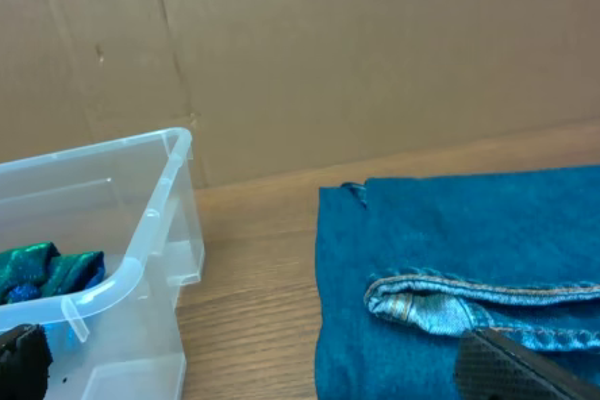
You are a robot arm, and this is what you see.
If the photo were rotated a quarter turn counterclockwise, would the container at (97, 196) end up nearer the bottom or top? bottom
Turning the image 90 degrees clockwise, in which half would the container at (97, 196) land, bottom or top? top
